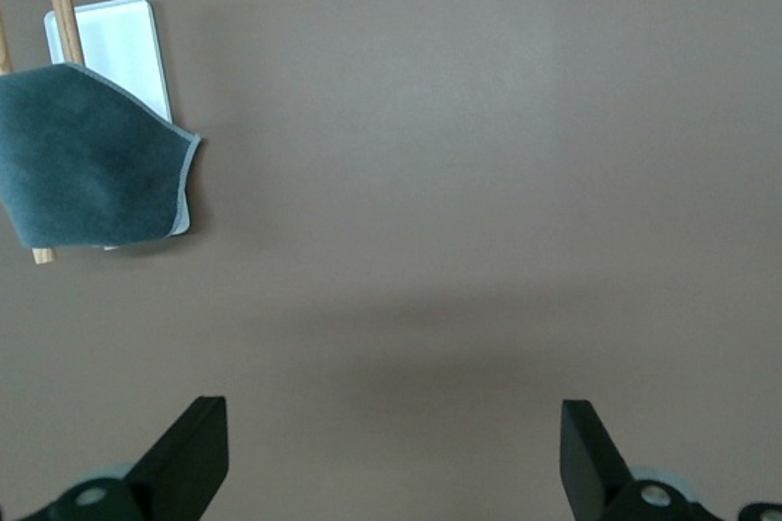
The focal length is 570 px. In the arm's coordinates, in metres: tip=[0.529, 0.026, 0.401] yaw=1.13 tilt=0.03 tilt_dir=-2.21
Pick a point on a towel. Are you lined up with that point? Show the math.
Towel: pixel (86, 160)
Spot straight below the gripper: (436, 223)
Gap right in the picture ≈ -0.281 m
Gap up in the picture ≈ 0.072 m
Picture right, in the arm's axes = (cos(yaw), sin(yaw)) = (cos(1.13), sin(1.13)) = (0.427, 0.904)
Picture up, in the arm's axes = (-sin(yaw), cos(yaw)) = (-0.904, 0.427)
Move = gap right × picture right + gap up × picture up = -0.281 × (0.427, 0.904) + 0.072 × (-0.904, 0.427) = (-0.185, -0.223) m
Goal = tip + move = (0.529, 0.026) + (-0.185, -0.223) = (0.344, -0.197) m
Length of the move = √((-0.185)² + (-0.223)²) = 0.290 m
Lined up (within 0.02 m)? 0.290 ≥ 0.02, so no
